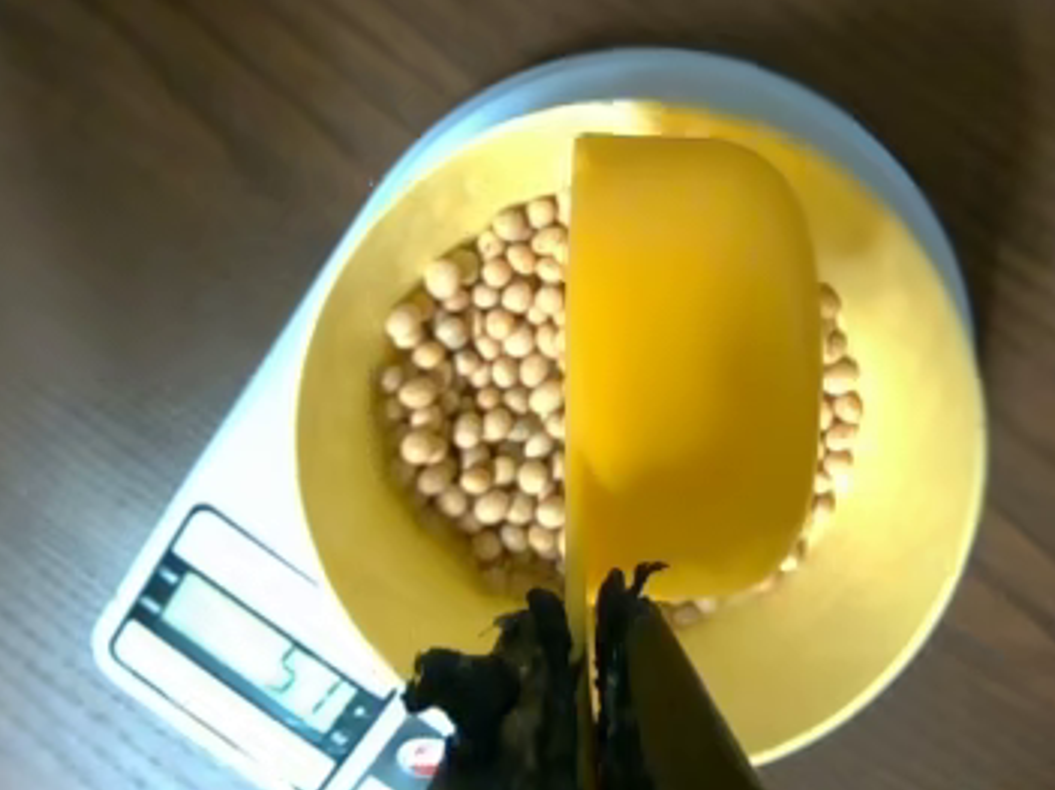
> Tell me how far it is between the bowl @ x=930, y=560 and the yellow scoop @ x=692, y=358.
A. 0.042 meters B. 0.082 meters C. 0.021 meters D. 0.011 meters
B.
> From end to end, how long is the yellow scoop?
A. 0.034 meters B. 0.092 meters C. 0.056 meters
C.
> How far is the yellow scoop from where the picture was taken?
A. 0.206 meters B. 0.063 meters C. 0.372 meters D. 0.114 meters
D.
> What would you say the width of the yellow scoop is?
A. 0.032 meters B. 0.065 meters C. 0.015 meters D. 0.007 meters
A.
> Estimate depth: the bowl.
A. 0.169 meters B. 0.088 meters C. 0.625 meters D. 0.325 meters
A.
